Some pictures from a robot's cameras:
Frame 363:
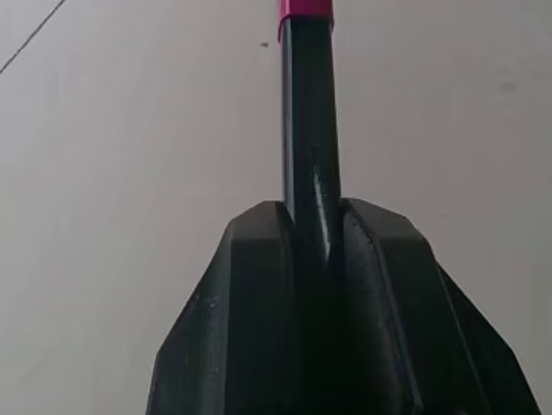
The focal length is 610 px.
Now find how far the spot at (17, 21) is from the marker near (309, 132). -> 20.8 cm
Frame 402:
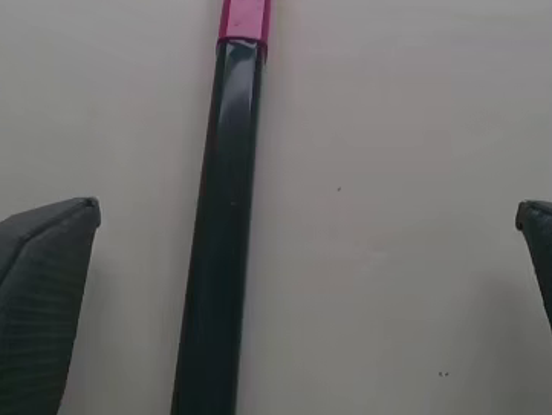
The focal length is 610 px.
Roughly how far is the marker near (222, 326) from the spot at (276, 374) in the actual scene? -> 1.3 cm
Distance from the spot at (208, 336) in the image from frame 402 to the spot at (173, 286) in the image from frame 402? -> 1.4 cm
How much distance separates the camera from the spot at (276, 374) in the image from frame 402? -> 10.4 cm
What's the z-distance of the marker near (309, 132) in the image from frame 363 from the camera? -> 10.0 cm
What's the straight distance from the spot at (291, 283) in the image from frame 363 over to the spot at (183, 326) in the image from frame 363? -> 1.3 cm
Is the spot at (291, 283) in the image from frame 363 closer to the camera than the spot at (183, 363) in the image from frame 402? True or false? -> true
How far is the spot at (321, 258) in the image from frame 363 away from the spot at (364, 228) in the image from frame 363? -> 1.0 cm
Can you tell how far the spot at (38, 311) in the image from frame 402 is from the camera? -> 7.5 cm
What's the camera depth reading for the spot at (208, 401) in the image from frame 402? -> 9.5 cm
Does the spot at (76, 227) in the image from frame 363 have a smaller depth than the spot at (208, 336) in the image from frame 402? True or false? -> false
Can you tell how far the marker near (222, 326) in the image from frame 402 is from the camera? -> 9.9 cm
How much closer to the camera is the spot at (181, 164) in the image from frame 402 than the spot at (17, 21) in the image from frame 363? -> 13.8 cm
